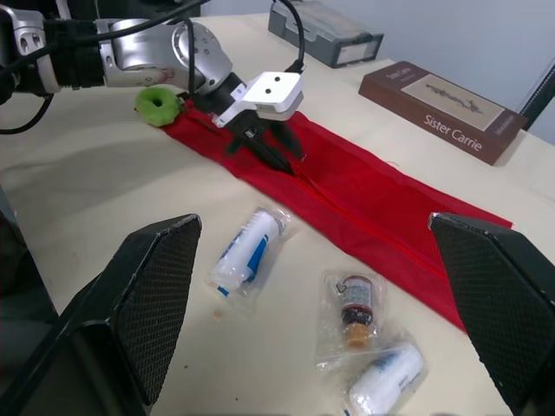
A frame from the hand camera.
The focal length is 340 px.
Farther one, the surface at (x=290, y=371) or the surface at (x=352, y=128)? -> The surface at (x=352, y=128)
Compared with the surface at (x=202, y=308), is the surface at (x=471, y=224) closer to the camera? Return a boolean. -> True
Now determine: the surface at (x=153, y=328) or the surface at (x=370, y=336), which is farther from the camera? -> The surface at (x=370, y=336)
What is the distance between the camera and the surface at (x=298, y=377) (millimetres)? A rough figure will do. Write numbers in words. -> Two hundred sixty-four millimetres
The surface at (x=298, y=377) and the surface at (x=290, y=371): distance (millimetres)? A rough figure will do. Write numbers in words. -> Seven millimetres
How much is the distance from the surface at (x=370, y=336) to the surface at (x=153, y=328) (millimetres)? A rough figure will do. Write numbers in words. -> Two hundred sixty millimetres
